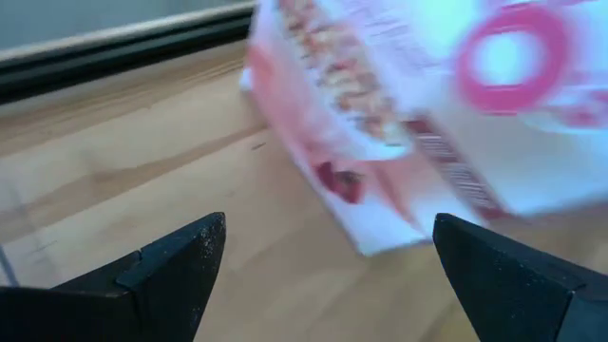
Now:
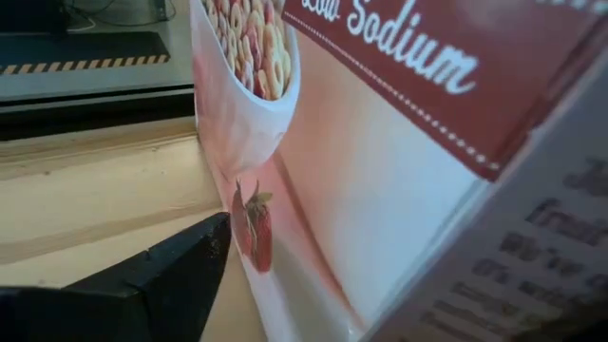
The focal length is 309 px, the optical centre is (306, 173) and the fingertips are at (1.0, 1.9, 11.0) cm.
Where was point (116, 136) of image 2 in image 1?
[183, 68]
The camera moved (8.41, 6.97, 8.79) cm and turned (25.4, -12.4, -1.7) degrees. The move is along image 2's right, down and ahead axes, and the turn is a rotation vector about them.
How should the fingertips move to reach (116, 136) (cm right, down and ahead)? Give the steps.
Match in image 1: (183, 68)
Lens distortion: small
Without the rotation = (183, 68) rotated by (-25.4, 12.4, 1.7) degrees = (261, 209)
Disparity in x = 261 - 116 = 145 px
Pixels from centre = 261 - 306 = -45 px
Depth = (focal length * move right - pixels from centre * move ahead) / disparity = (309 * 8.41 - (-45) * 8.79) / 145 = (2598.69 - (-395.55)) / 145 = 2994.24 / 145 = 20.6 cm
Right of the camera: about -12.8 cm
Down from the camera: about -2.5 cm
Offset = (right, down, depth) - fingertips = (-12.8, -2.5, 20.6) - (1.0, 1.9, 11.0) = (-13.8, -4.4, 9.6) cm
If I closed now, would that point be between the fingertips? no
